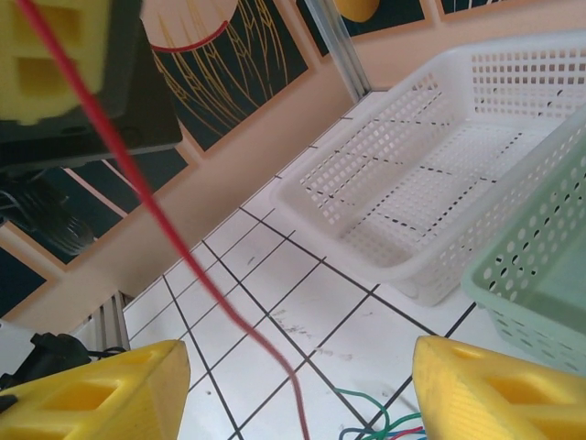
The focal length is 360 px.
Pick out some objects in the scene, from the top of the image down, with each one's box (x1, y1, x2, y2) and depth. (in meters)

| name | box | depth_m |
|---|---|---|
| white plastic basket | [273, 31, 586, 305] | 0.489 |
| green plastic basket | [462, 108, 586, 375] | 0.301 |

